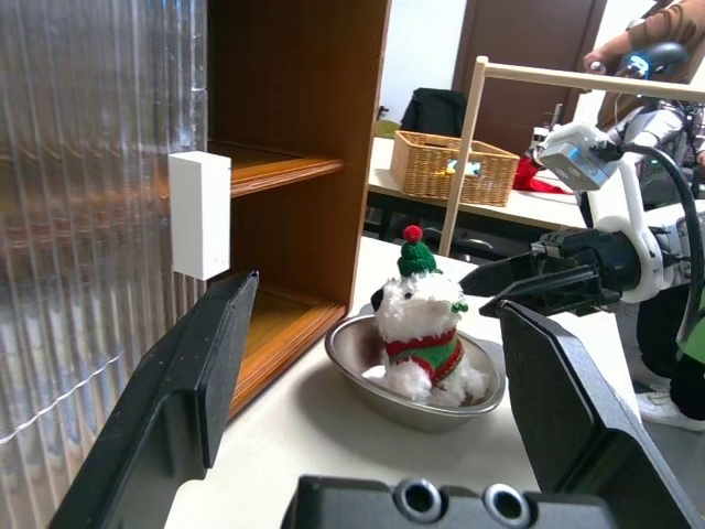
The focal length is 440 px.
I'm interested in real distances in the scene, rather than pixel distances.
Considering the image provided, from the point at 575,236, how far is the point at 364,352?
207 millimetres

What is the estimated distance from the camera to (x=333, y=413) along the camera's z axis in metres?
0.35

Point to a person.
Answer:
(644, 45)

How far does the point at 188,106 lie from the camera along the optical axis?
0.686 ft

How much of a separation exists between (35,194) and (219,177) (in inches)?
3.01

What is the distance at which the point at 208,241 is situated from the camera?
0.21 m

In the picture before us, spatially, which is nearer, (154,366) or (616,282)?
(154,366)

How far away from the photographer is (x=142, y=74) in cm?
18.2

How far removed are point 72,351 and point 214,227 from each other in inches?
3.25

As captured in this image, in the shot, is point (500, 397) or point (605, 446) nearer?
point (605, 446)

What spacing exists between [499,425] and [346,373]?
13.7 centimetres

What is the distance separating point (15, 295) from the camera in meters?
0.16

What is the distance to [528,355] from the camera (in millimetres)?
94

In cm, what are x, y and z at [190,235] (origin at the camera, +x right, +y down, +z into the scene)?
(-8.0, -1.6, 21.3)

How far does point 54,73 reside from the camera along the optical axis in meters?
0.15

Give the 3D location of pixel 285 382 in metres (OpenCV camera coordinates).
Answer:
(-0.059, 0.102, 0.379)

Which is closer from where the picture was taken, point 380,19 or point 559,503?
point 559,503

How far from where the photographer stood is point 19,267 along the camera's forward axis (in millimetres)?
157
